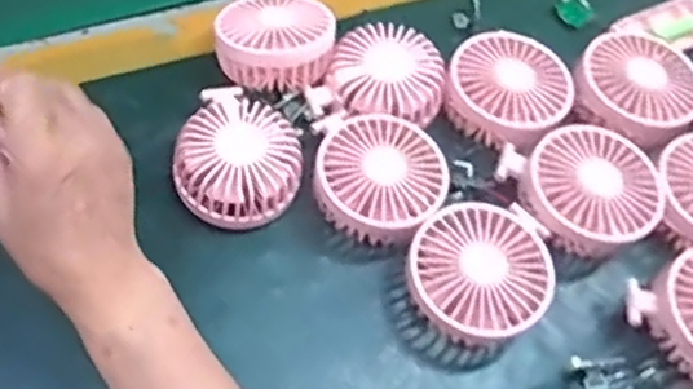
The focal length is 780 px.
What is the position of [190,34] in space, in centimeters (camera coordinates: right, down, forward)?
(-12.5, -12.8, 60.4)

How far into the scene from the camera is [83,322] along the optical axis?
1.278 feet

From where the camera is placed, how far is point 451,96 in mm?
587

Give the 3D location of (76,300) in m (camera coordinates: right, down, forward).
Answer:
(-0.139, 0.055, 0.388)

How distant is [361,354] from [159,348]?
0.168 meters

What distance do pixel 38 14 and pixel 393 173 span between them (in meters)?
0.435

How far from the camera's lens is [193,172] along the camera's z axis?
51.3 cm

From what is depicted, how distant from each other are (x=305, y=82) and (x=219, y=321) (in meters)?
0.186

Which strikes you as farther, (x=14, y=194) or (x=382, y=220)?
(x=382, y=220)

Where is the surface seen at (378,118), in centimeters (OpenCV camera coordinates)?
(2.1, -5.5, 55.9)

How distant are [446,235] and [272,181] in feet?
0.396

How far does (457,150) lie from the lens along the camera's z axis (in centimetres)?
60.1

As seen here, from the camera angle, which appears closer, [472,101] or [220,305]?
[220,305]

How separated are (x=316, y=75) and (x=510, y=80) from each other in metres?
0.140

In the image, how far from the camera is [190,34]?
1.983 ft

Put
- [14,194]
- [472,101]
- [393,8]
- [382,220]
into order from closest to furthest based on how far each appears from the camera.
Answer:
[14,194]
[382,220]
[472,101]
[393,8]

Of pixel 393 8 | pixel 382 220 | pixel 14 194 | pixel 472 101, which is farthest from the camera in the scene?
pixel 393 8

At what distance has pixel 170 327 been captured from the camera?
0.405 meters

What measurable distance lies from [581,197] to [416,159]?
111 mm

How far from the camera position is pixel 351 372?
52.0 cm

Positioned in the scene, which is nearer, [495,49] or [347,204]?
[347,204]

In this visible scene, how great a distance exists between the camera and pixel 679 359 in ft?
1.751

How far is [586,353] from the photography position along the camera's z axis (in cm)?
53.1
